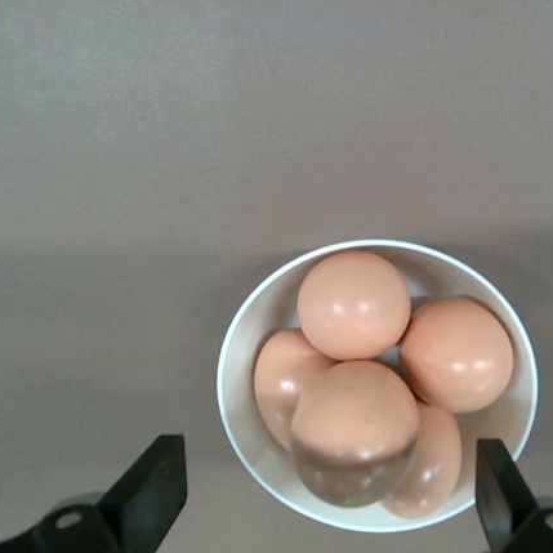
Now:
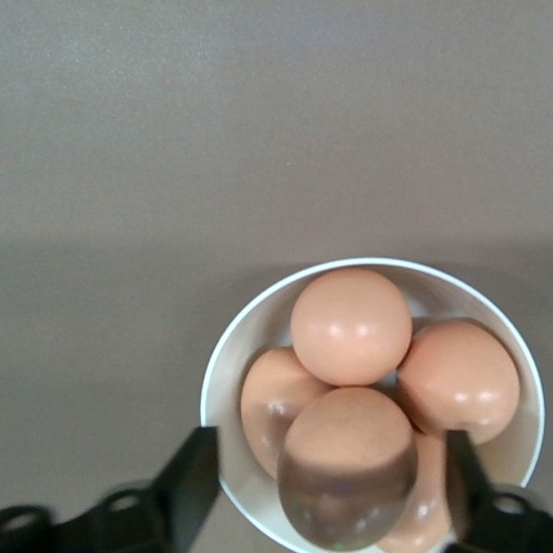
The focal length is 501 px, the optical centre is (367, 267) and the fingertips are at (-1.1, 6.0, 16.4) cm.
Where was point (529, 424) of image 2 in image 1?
[524, 391]
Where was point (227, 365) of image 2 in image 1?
[240, 347]
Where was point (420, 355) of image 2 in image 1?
[420, 330]
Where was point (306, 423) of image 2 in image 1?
[313, 394]
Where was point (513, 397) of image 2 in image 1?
[508, 366]
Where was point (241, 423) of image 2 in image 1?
[255, 400]
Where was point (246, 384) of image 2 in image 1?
[259, 364]
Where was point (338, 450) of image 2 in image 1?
[344, 416]
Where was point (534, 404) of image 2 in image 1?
[528, 372]
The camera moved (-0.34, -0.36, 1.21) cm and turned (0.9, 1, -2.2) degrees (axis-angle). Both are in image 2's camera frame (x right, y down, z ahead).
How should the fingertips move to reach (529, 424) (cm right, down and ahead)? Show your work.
Same point in image 1: (524, 391)
Lens distortion: small
Corrected for the turn = (524, 391) rotated by (-0.9, -1, 2.2) degrees = (510, 404)
Shift in y = 404 − 424 = -20 px
Pixels from centre = 404 − 267 = 137 px
Depth = (focal length × move down − pixels from centre × move ahead) ÷ shift = (501 × (-0.36) − 137 × 1.21) ÷ (-20) = (-180.36 − 165.77) ÷ (-20) = -346.13 ÷ (-20) = 17.3 cm
Right of the camera = (x − centre x) × depth ÷ focal length = (529 − 367) × 17.3 ÷ 501 = 5.6 cm
Down from the camera = (y − centre y) × depth ÷ focal length = (424 − 267) × 17.3 ÷ 501 = 5.4 cm
From the fingertips = (right, down, depth) − fingertips = (5.6, 5.4, 17.3) − (-1.1, 6.0, 16.4) = (6.7, -0.6, 0.9) cm
Between the fingers? no
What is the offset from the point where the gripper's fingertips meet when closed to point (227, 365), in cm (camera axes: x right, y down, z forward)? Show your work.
Same point in image 1: (240, 347)
Lens distortion: small
Corrected for the turn = (240, 347) rotated by (-0.9, -1, 2.2) degrees = (227, 350)
Shift in y = 350 − 365 = -15 px
Pixels from centre = 350 − 267 = 83 px
Depth = (focal length × move down − pixels from centre × move ahead) ÷ shift = (501 × (-0.36) − 83 × 1.21) ÷ (-15) = (-180.36 − 100.43) ÷ (-15) = -280.79 ÷ (-15) = 18.7 cm
Right of the camera = (x − centre x) × depth ÷ focal length = (227 − 367) × 18.7 ÷ 501 = -5.2 cm
Down from the camera = (y − centre y) × depth ÷ focal length = (365 − 267) × 18.7 ÷ 501 = 3.7 cm
From the fingertips = (right, down, depth) − fingertips = (-5.2, 3.7, 18.7) − (-1.1, 6.0, 16.4) = (-4.1, -2.3, 2.3) cm
Between the fingers? no
